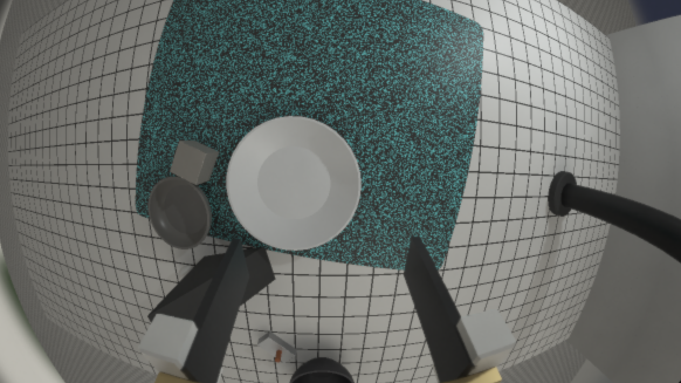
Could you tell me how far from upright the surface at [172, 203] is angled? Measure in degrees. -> 90 deg
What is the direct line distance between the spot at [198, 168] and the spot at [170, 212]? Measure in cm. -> 11.5 cm
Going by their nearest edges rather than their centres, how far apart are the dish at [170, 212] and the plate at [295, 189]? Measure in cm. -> 3.3 cm
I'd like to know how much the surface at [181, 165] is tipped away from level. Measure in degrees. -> 0 deg
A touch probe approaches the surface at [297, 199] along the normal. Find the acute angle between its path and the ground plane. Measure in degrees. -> 90 deg
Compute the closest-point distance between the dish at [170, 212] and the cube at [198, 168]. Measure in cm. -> 0.5 cm
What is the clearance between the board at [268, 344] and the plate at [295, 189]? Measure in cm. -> 17.7 cm
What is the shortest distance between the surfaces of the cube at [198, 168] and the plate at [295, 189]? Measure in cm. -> 2.7 cm
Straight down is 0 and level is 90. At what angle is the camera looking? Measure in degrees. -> 12 deg
